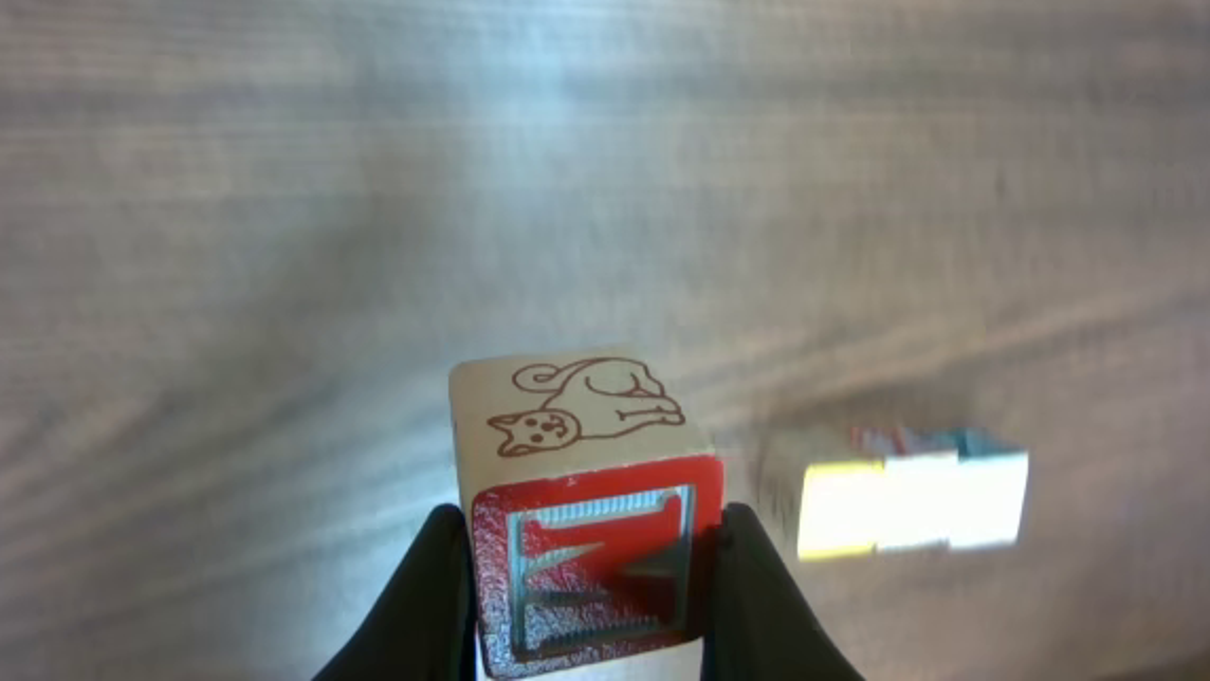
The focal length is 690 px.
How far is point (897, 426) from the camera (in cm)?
26.6
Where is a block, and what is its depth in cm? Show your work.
Position in the image: (591, 479)
Edge pixels: (470, 523), (722, 489)
Apparent size = √((722 − 470)² + (523 − 489)²) = 254 px
True size ≈ 3.0 cm
Depth = focal length × true size / apparent size = 690 × 3.0 / 254 = 8.1 cm
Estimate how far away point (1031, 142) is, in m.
0.251
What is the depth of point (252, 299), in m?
0.208
